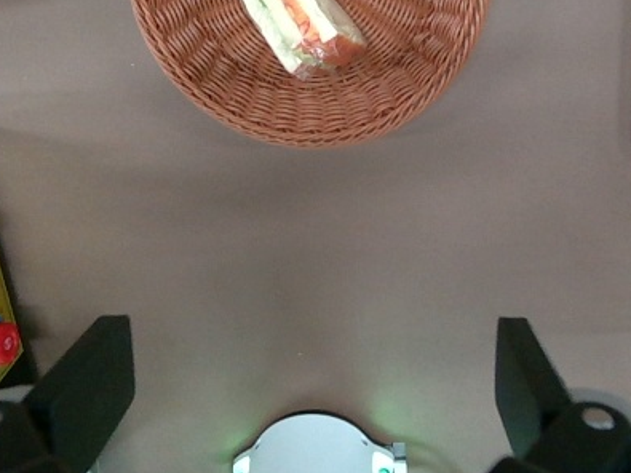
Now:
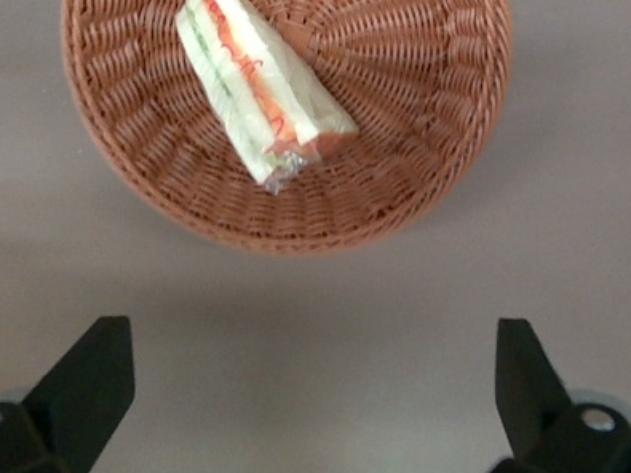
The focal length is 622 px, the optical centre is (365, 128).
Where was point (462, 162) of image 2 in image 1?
[451, 69]
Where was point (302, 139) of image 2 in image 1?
[325, 38]
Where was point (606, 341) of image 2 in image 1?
[573, 232]
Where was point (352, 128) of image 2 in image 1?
[361, 42]
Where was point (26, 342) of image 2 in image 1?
[84, 230]
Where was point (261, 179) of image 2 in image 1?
[291, 70]
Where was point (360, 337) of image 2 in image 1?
[366, 228]
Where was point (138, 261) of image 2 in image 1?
[180, 160]
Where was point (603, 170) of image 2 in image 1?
[570, 83]
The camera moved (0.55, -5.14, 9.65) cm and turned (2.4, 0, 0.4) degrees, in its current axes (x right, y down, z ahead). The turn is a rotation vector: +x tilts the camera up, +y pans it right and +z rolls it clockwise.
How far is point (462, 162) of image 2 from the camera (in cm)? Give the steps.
Same point in image 1: (451, 69)
Lens distortion: small
Corrected for the turn = (451, 69) rotated by (-2.4, 0, -0.4) degrees = (450, 95)
Shift in y = 95 - 162 = -67 px
Pixels from centre = 95 - 128 = -33 px
Depth = (focal length * move down - pixels from centre * move ahead) / shift = (622 * (-5.14) - (-33) * 9.65) / (-67) = (-3197.08 - (-318.45)) / (-67) = -2878.63 / (-67) = 43.0 cm
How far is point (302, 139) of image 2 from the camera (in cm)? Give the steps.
Same point in image 1: (325, 38)
Lens distortion: small
Corrected for the turn = (325, 38) rotated by (-2.4, 0, -0.4) degrees = (325, 65)
Shift in y = 65 - 139 = -74 px
Pixels from centre = 65 - 128 = -63 px
Depth = (focal length * move down - pixels from centre * move ahead) / shift = (622 * (-5.14) - (-63) * 9.65) / (-74) = (-3197.08 - (-607.95)) / (-74) = -2589.13 / (-74) = 35.0 cm
